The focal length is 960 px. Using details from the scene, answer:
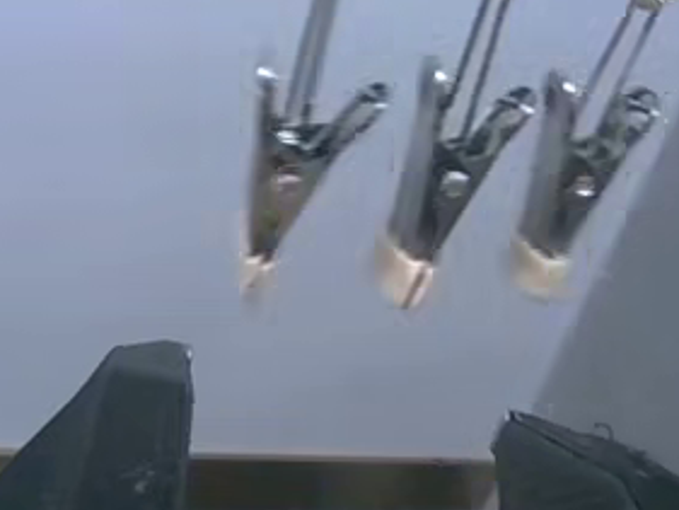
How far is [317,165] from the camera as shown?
0.240 metres

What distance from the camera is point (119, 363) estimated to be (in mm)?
84

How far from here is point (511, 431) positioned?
0.100 m

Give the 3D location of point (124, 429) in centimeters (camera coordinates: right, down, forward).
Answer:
(-1.7, 1.4, 7.4)

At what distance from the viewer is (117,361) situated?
8.5cm

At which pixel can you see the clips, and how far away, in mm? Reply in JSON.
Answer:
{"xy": [436, 172], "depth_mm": 233}

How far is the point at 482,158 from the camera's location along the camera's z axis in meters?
0.231

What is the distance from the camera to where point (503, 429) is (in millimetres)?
102

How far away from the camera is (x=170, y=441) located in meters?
0.075

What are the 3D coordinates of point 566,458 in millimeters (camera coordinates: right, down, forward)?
(20, 18, 86)

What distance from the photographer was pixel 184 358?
0.090 metres
